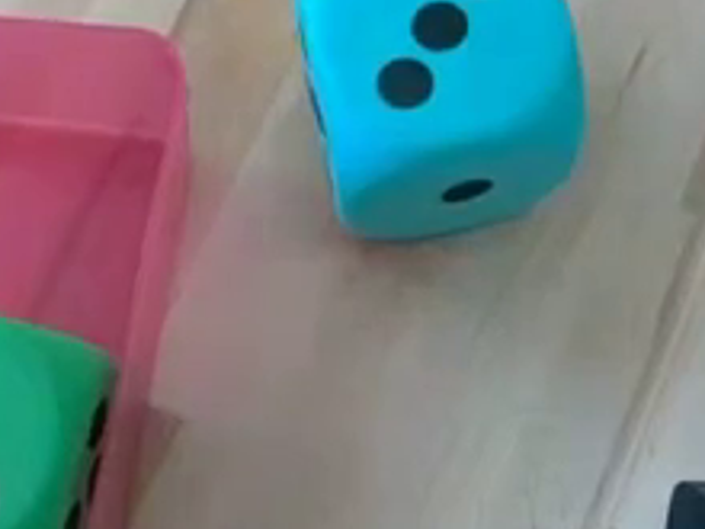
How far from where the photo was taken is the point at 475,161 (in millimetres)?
326

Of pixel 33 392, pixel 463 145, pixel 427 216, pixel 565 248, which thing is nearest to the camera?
pixel 33 392

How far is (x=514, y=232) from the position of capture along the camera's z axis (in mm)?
390

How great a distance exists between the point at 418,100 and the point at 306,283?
9.4 cm

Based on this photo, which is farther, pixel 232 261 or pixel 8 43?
pixel 232 261

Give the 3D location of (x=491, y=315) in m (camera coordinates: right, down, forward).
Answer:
(0.048, 0.019, 0.381)

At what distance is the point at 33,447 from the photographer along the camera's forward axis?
0.939ft

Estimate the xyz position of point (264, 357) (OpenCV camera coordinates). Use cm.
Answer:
(-3.3, 3.4, 37.7)

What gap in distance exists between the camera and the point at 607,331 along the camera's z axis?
1.242 feet

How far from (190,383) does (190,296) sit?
0.03 metres

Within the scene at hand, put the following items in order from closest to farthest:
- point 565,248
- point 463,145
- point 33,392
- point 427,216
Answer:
point 33,392, point 463,145, point 427,216, point 565,248

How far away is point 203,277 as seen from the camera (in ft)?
1.27

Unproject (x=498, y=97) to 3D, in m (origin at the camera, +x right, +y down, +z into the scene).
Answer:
(0.042, -0.049, 0.319)

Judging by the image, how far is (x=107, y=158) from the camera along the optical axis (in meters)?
0.40

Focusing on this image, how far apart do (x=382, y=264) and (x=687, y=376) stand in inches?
4.41

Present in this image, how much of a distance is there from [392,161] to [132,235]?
0.395 ft

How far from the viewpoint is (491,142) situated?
0.32 m

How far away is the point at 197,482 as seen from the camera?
0.36 metres

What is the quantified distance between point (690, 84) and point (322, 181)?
0.14 metres

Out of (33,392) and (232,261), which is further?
(232,261)

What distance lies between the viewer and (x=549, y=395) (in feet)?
1.22

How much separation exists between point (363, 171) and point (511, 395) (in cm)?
10.3

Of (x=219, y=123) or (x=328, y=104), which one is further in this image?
(x=219, y=123)
